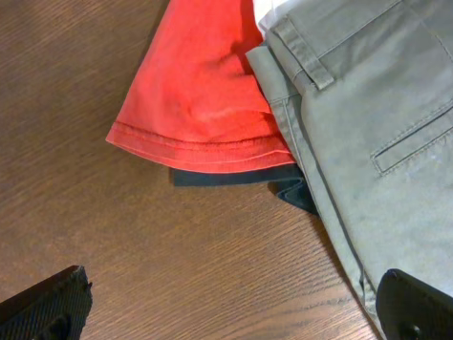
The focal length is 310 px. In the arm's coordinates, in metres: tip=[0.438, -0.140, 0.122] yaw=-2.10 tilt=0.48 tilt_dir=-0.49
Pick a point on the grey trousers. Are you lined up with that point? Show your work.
Grey trousers: pixel (400, 80)
Where the gripper would land: (237, 227)
Gap right in the picture ≈ 0.098 m
Gap up in the picture ≈ 0.093 m
Picture right, in the arm's axes = (cos(yaw), sin(yaw)) = (cos(-2.10), sin(-2.10)) = (-0.505, -0.863)
Picture up, in the arm's axes = (-sin(yaw), cos(yaw)) = (0.863, -0.505)
Move = gap right * picture right + gap up * picture up = 0.098 * (-0.505, -0.863) + 0.093 * (0.863, -0.505) = (0.031, -0.132) m
Goal = tip + move = (0.438, -0.140) + (0.031, -0.132) = (0.469, -0.272) m
Length of the move = sqrt(0.031^2 + (-0.132)^2) = 0.136 m
Lined up (within 0.02 m)? 0.136 >= 0.02, so no
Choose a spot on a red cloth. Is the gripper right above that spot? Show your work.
Red cloth: pixel (196, 124)
Where the gripper would land: (237, 227)
Gap right in the picture ≈ -0.029 m
Gap up in the picture ≈ 0.072 m
Picture right, in the arm's axes = (cos(yaw), sin(yaw)) = (cos(-2.10), sin(-2.10)) = (-0.505, -0.863)
Picture up, in the arm's axes = (-sin(yaw), cos(yaw)) = (0.863, -0.505)
Move = gap right * picture right + gap up * picture up = -0.029 * (-0.505, -0.863) + 0.072 * (0.863, -0.505) = (0.077, -0.011) m
Goal = tip + move = (0.438, -0.140) + (0.077, -0.011) = (0.515, -0.151) m
Length of the move = sqrt(0.077^2 + (-0.011)^2) = 0.078 m
Lined up (within 0.02 m)? 0.078 >= 0.02, so no
